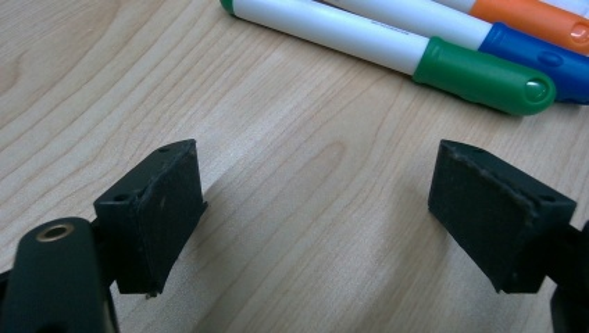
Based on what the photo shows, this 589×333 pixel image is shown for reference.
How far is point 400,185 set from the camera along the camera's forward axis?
106 mm

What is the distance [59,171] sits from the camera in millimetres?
106

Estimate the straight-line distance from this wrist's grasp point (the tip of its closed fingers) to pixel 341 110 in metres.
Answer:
0.026

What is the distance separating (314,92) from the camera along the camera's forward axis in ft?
0.398

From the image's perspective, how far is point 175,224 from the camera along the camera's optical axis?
2.81 inches

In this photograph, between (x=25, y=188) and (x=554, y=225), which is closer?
(x=554, y=225)

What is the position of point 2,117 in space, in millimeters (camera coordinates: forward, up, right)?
(115, 19, -112)

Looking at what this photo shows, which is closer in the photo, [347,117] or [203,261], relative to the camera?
[203,261]

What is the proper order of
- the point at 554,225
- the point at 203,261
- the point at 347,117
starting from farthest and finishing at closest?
the point at 347,117
the point at 203,261
the point at 554,225

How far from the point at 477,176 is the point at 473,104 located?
0.064m

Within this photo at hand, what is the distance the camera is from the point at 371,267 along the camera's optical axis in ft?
0.309

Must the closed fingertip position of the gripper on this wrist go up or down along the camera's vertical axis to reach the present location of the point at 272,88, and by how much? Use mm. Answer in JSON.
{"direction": "up", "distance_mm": 34}

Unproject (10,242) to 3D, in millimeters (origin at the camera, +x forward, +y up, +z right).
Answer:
(96, -24, -91)

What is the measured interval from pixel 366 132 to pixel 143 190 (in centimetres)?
8.1

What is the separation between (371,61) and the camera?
0.128 m

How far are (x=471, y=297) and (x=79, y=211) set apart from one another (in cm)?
12.9

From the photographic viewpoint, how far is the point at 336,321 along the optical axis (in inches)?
3.47

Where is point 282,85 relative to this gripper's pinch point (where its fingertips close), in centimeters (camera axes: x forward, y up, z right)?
(1.1, 3.5, -1.5)

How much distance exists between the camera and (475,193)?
6.9cm

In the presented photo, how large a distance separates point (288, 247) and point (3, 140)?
0.368 ft

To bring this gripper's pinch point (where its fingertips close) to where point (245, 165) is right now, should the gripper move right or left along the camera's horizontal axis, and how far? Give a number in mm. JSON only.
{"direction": "left", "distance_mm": 28}

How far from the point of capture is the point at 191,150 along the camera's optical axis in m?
0.082

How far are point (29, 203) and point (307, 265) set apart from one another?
9.6 cm

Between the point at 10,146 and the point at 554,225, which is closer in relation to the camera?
the point at 554,225

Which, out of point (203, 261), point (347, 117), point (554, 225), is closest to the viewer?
point (554, 225)

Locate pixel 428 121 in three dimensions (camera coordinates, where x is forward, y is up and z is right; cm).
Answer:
(11.6, 1.8, 5.2)

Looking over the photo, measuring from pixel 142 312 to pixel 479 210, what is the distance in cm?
9.5
